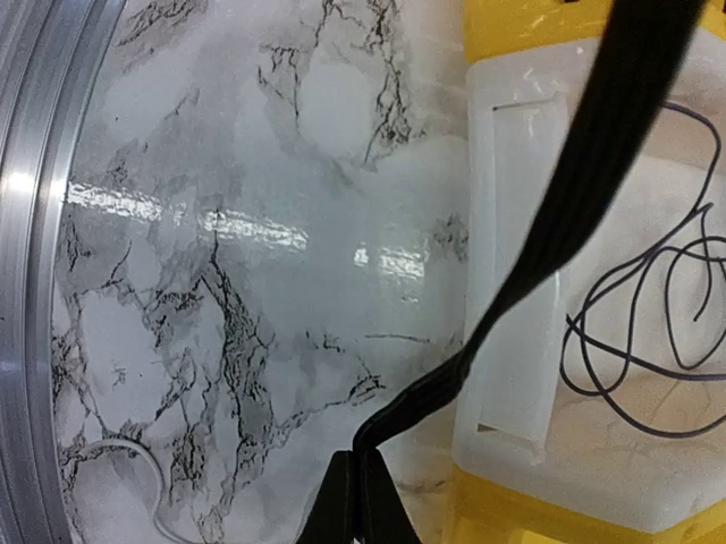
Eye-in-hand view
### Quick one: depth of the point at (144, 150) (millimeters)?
That's 122 millimeters.

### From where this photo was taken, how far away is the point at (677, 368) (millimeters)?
139 millimeters.

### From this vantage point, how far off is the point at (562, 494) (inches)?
I'd estimate 3.2 inches.

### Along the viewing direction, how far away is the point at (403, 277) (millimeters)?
The camera is 131 millimeters from the point at (403, 277).

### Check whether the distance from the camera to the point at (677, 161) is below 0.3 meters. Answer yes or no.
Yes.

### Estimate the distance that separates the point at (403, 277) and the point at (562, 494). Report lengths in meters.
My estimate is 0.085 meters.

